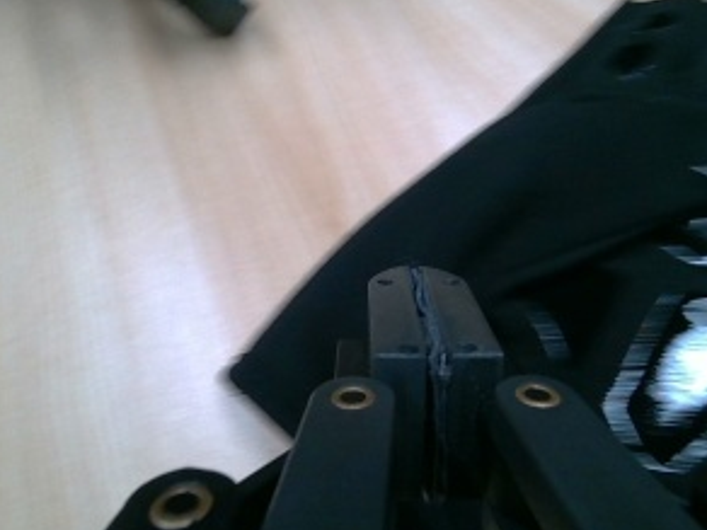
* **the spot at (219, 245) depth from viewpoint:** 15.4 centimetres
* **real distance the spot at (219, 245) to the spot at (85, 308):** 4.1 centimetres
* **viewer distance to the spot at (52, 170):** 17.6 centimetres
